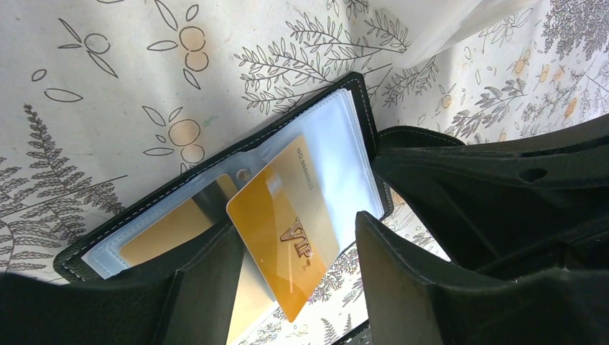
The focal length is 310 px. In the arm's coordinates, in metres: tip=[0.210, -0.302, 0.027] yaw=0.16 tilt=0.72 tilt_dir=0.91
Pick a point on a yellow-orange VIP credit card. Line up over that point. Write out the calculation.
Yellow-orange VIP credit card: pixel (287, 215)
Where the gripper would land: (298, 212)
Offset right in the picture ≈ -0.007 m
Offset up in the picture ≈ 0.001 m
Picture right, in the arm's axes = (cos(yaw), sin(yaw)) = (cos(0.16), sin(0.16)) = (0.987, 0.159)
Picture up, in the arm's axes = (-sin(yaw), cos(yaw)) = (-0.159, 0.987)
Move = offset right × picture right + offset up × picture up = -0.007 × (0.987, 0.159) + 0.001 × (-0.159, 0.987) = (-0.007, 0.000) m
Goal = tip + move = (0.210, -0.302) + (-0.007, 0.000) = (0.203, -0.302) m
Distance to move = √((-0.007)² + 0.000²) = 0.007 m
Lined up before moving (within 0.02 m)? 0.007 < 0.02, so yes
